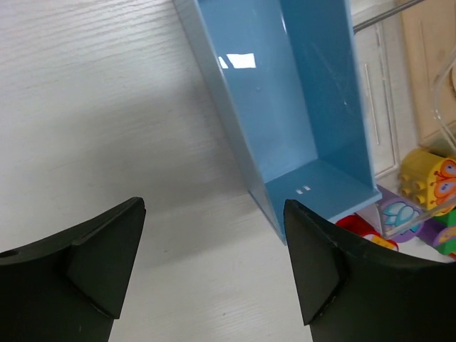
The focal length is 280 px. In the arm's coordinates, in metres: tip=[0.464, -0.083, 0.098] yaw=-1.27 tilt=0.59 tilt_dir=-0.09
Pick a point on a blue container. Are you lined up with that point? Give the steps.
Blue container: at (276, 58)
Going straight down, the gripper lands at: (190, 160)
Gap right in the image ≈ 0.067 m
Gap up in the image ≈ 0.078 m
Image right, in the arm's axes = (cos(yaw), sin(yaw)) = (cos(-1.27), sin(-1.27)) = (0.296, -0.955)
Image up, in the arm's axes = (-sin(yaw), cos(yaw)) = (0.955, 0.296)
Move = gap right × image right + gap up × image up = 0.067 × (0.296, -0.955) + 0.078 × (0.955, 0.296) = (0.094, -0.041) m
Goal = tip + move = (0.464, -0.083) + (0.094, -0.041) = (0.558, -0.124) m
Length of the move = √(0.094² + (-0.041)²) = 0.103 m
Lined up (within 0.02 m)? 0.103 ≥ 0.02, so no
